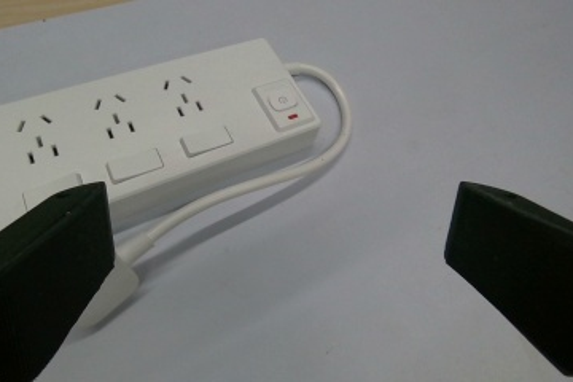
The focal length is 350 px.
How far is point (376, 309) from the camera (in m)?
0.201
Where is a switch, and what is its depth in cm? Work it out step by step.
Location: (126, 167)
Edges: (110, 173), (160, 156)
Apparent size = √((160 - 110)² + (173 - 156)²) = 53 px
True size ≈ 2.8 cm
Depth = focal length × true size / apparent size = 350 × 2.8 / 53 = 18.5 cm
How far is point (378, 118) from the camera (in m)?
0.262
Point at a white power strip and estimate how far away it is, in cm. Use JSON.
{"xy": [156, 131], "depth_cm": 20.5}
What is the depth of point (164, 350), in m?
0.177
